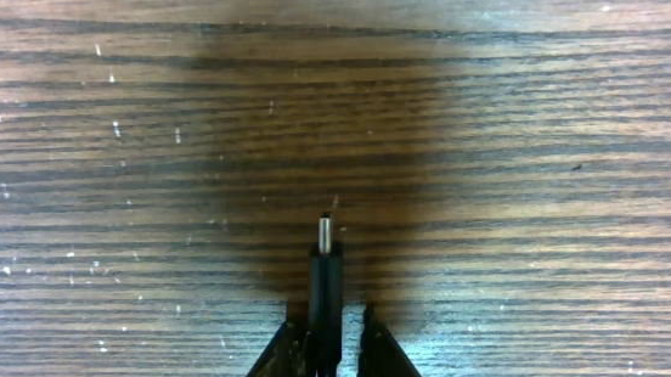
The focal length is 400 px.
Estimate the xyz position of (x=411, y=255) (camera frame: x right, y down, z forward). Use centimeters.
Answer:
(1.7, 1.5, 8.9)

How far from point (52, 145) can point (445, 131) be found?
8.3cm

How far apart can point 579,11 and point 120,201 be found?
100mm

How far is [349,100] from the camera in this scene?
0.079 m

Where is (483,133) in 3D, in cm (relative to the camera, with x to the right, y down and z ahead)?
(3.0, -1.1, 8.0)

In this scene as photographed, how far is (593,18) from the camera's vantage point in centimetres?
7.2

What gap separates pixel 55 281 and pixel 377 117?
0.281ft

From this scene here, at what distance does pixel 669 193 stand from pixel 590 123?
0.025 meters

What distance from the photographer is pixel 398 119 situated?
8.0 centimetres

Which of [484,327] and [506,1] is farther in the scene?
[484,327]

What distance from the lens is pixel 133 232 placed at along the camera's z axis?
0.295 ft

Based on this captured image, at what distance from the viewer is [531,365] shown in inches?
3.82

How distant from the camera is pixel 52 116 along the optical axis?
0.083 m

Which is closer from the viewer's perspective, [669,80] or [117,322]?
[669,80]

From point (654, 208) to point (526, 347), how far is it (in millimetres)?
43

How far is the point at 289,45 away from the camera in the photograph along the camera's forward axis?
0.250 feet

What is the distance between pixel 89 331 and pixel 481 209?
100 millimetres

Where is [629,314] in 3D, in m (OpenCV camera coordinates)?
(0.070, 0.030, 0.091)

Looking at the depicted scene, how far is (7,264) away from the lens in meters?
0.094

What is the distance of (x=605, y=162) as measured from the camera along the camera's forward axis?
0.080m
